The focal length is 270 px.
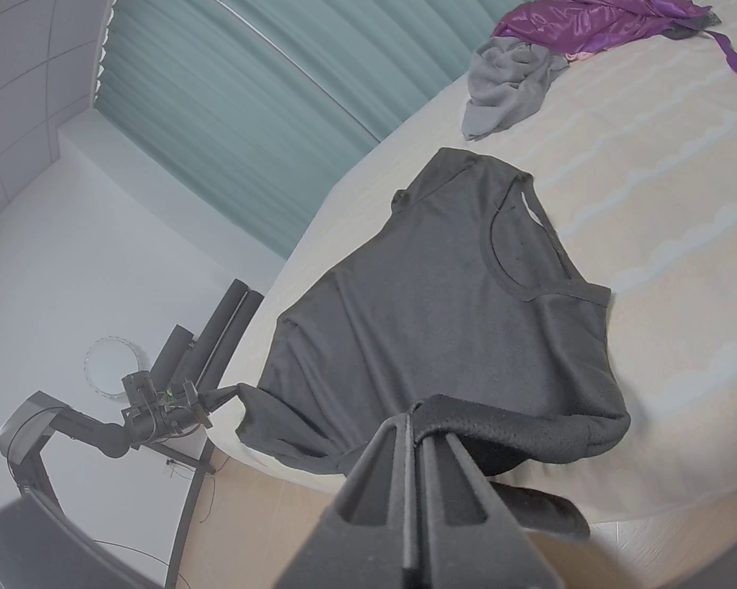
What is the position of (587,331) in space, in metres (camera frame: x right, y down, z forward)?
(0.130, 0.024, 0.133)

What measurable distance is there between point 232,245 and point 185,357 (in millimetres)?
1124

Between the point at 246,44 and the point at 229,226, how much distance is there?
1640mm

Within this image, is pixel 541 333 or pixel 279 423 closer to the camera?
pixel 541 333

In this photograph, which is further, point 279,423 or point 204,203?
point 204,203

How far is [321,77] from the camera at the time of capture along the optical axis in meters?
1.399

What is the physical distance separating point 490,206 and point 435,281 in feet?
0.352

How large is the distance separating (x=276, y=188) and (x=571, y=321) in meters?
2.395

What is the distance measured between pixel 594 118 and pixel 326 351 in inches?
18.26

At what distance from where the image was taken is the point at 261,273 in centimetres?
269.5

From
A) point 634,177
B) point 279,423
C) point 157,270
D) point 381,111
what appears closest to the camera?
point 634,177

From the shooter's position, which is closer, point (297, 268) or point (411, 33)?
point (297, 268)

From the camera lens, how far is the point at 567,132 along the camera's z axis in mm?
239

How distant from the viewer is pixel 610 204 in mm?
160

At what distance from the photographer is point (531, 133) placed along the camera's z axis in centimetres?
29.7

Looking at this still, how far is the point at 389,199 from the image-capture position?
587 millimetres

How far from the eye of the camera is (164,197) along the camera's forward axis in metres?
2.161

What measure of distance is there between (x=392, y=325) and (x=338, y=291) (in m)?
0.202

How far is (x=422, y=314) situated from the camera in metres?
0.277

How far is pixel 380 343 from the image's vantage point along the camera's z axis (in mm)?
300

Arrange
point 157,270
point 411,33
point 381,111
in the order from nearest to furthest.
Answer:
point 411,33 < point 381,111 < point 157,270

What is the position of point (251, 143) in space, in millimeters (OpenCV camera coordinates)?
(-927, -1132, 1878)

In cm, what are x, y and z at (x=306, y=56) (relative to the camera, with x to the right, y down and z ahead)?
(-42.2, -141.1, 130.4)
